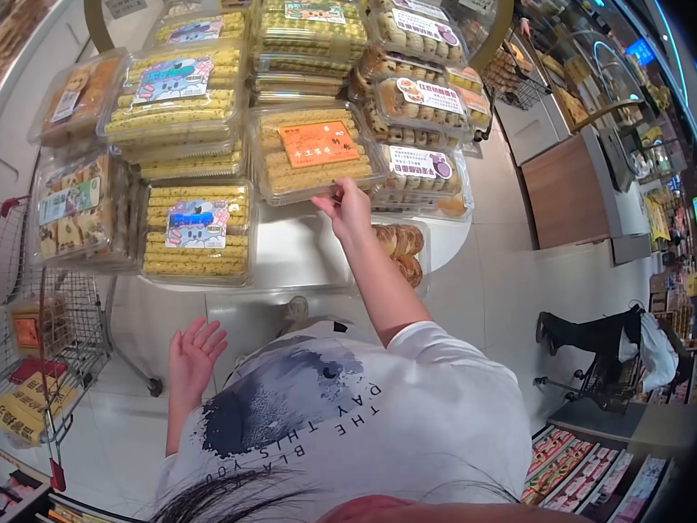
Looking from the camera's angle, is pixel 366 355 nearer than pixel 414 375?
No

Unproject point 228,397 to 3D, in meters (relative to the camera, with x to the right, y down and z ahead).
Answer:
(-0.129, 0.155, 0.269)

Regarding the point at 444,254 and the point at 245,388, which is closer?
the point at 245,388

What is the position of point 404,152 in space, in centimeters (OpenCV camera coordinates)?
(11.9, -21.9, 53.8)

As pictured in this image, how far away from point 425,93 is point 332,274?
0.485 m

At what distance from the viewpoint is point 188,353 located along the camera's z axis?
39.2 cm

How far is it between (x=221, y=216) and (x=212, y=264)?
0.092 metres

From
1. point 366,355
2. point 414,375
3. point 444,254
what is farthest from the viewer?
point 444,254

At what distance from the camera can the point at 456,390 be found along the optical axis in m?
0.211

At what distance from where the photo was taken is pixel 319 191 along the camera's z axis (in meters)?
0.477

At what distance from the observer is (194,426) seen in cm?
24.1

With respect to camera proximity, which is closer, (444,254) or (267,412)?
(267,412)

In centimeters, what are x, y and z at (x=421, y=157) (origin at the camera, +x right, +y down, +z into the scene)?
(15.9, -21.3, 54.7)

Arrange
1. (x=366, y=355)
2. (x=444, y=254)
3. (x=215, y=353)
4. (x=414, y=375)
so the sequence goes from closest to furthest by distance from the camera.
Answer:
(x=414, y=375) < (x=366, y=355) < (x=215, y=353) < (x=444, y=254)

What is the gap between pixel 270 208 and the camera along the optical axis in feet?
2.358

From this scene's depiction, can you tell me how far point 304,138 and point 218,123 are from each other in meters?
0.161

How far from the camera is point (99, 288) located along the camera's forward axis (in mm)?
679

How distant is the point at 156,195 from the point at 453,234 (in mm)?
842

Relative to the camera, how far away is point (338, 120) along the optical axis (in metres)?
0.503

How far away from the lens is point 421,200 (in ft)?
2.191

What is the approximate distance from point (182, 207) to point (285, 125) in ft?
0.822

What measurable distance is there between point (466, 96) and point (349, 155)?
0.466m

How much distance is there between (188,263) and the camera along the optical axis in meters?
0.460
